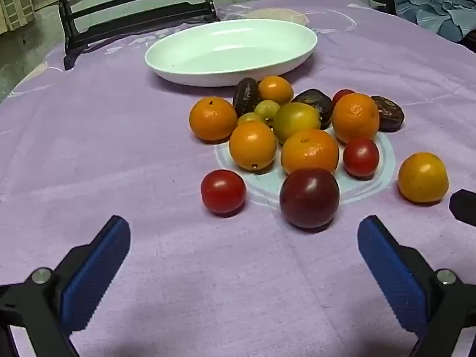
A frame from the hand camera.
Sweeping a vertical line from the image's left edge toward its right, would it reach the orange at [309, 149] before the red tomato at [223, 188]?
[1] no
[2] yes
1
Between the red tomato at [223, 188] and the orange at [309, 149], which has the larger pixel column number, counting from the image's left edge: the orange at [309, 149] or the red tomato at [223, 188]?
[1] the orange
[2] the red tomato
1
